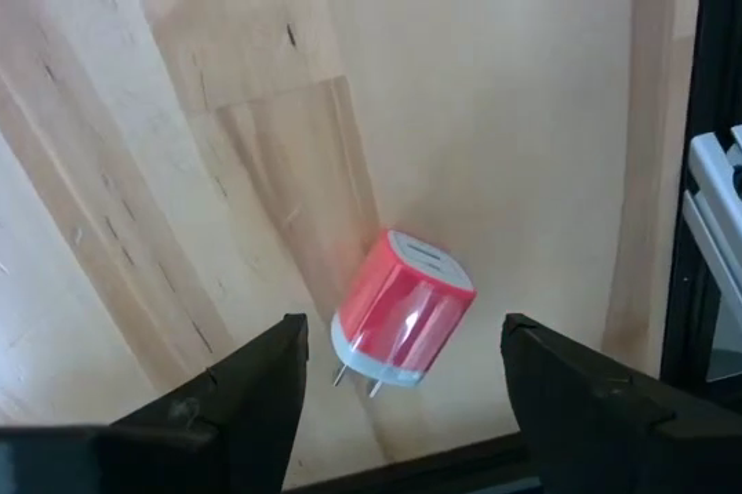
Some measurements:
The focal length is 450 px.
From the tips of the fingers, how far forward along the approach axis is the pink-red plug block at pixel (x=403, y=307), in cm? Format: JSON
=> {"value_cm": 1.2}
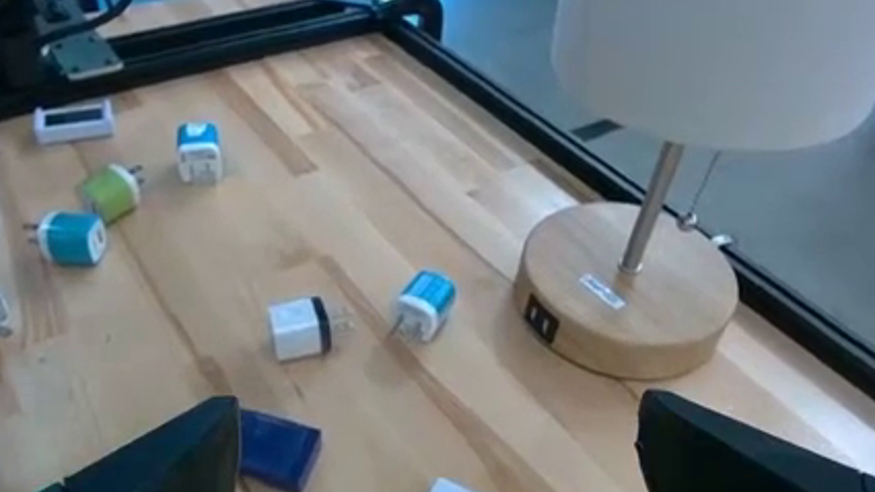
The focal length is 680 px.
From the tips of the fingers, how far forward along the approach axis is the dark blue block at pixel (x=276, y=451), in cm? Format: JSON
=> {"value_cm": 21.0}
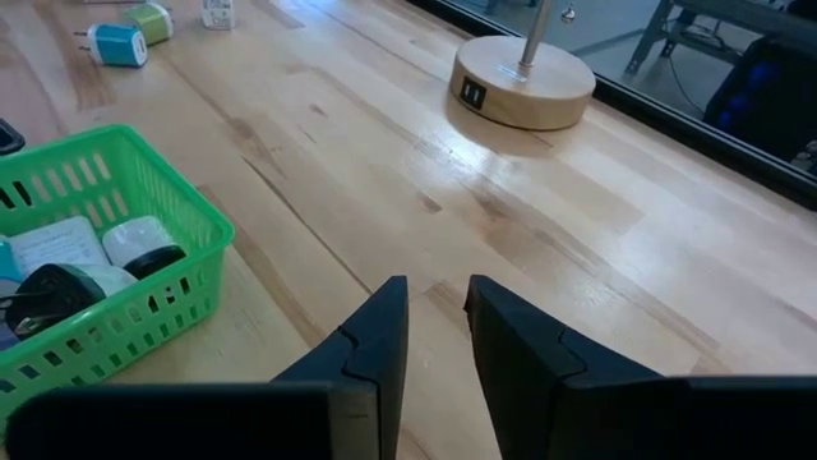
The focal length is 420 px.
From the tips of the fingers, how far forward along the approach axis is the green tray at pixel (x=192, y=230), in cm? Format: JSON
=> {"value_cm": 9.3}
